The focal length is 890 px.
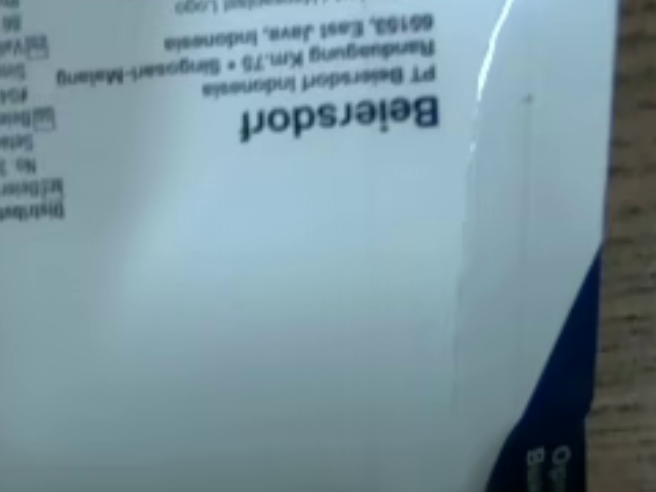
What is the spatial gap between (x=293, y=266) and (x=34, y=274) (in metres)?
0.022

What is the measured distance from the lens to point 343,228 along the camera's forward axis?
72 millimetres

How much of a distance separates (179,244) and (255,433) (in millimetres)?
18

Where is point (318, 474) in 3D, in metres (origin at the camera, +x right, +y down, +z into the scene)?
(-0.001, 0.020, 0.079)

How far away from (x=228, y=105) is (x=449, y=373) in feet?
0.096

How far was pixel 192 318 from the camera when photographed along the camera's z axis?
74mm

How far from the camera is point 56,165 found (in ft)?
0.230

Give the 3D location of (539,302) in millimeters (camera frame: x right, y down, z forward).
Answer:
(17, 5, 76)

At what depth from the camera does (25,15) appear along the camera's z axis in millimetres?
67

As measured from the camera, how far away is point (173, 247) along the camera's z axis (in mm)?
72

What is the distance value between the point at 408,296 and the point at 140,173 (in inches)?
0.95

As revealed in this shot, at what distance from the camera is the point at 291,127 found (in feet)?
0.229

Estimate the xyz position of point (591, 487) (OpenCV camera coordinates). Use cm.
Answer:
(3.5, 3.3, 12.5)

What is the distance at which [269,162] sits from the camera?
7.0 centimetres

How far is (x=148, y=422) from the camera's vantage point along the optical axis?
7.7 cm

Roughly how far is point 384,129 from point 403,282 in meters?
0.013

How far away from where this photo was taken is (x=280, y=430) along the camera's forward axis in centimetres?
7.8
